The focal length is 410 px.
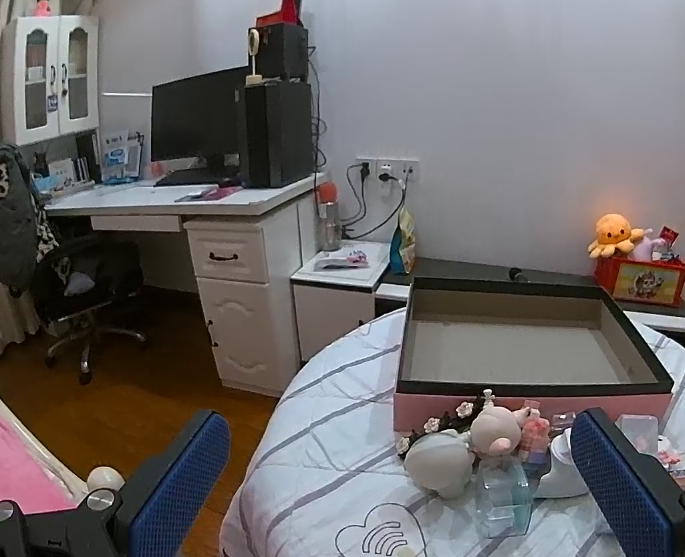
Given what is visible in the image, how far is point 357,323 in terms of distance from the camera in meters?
1.412

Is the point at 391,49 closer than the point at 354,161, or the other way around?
the point at 391,49

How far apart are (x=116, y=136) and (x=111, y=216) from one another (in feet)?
2.797

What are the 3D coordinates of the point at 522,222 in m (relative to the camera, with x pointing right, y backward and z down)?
(0.676, -1.448, -0.219)

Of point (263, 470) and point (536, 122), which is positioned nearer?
point (263, 470)

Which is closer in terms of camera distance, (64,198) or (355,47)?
(355,47)

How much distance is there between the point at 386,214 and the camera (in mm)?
1609

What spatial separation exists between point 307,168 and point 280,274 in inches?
17.60

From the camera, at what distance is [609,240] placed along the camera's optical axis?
1196mm

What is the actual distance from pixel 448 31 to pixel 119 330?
192.7 centimetres

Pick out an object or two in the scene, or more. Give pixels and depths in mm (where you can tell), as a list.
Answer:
- white desk (192, 200): 1313 mm
- pig figurine (493, 426): 283 mm
- clear small box (504, 498)
- office chair (73, 287): 1483 mm

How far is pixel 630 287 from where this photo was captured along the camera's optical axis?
1177 mm

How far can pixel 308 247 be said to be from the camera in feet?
5.043

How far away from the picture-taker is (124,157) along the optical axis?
6.372 ft

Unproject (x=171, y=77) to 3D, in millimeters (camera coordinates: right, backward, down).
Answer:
(-867, -1732, -976)

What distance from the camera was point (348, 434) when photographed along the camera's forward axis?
14.23 inches

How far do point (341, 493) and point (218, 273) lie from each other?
1122 mm

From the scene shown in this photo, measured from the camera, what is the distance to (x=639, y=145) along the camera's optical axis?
117.3 cm
